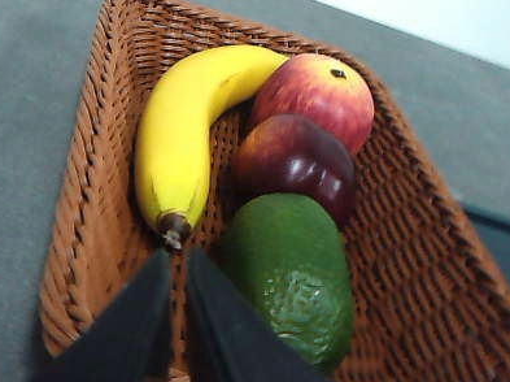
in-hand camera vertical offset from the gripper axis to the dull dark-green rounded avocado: Down 6 cm
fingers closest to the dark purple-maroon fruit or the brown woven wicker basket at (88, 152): The brown woven wicker basket
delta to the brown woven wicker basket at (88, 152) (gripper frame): Left 4 cm, then down 2 cm, then forward 11 cm
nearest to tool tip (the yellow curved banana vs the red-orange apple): The yellow curved banana
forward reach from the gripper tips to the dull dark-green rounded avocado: 8 cm
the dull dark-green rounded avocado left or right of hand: Right
